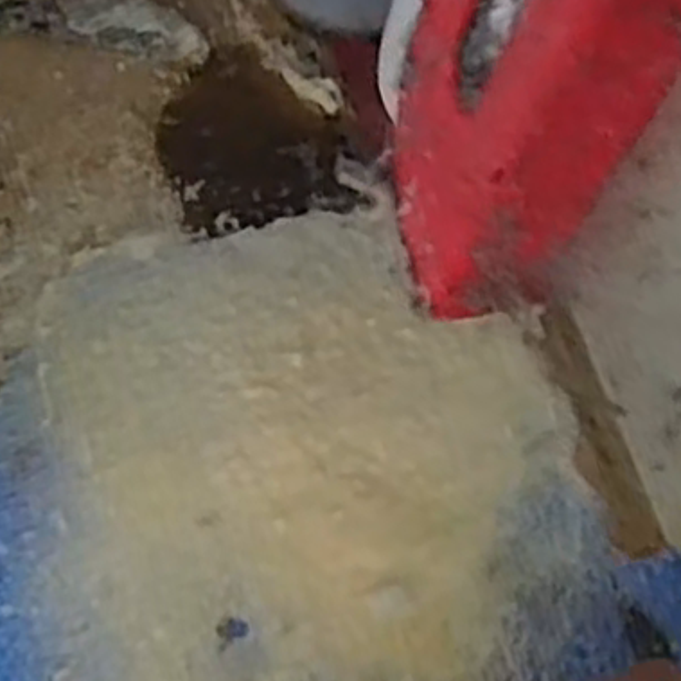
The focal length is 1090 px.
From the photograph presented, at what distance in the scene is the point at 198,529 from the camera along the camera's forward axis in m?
0.366

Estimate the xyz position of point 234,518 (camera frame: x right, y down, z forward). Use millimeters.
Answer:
(-36, 60, 369)

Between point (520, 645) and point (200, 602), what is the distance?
0.105 meters

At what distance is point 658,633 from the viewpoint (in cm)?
37.9

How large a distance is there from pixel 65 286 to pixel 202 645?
138 millimetres

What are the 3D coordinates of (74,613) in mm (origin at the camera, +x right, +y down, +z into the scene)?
(-87, 89, 350)

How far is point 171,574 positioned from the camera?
0.359m

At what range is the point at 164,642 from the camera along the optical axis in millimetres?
351

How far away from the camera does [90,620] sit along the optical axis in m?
0.350

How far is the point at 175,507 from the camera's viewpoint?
1.205ft

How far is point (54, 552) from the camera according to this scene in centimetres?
35.5

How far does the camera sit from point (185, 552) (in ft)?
1.189

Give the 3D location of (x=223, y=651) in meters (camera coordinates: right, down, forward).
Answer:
(-0.038, 0.101, 0.354)

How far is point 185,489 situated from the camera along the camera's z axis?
1.214 ft

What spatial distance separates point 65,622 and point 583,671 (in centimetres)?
16.9
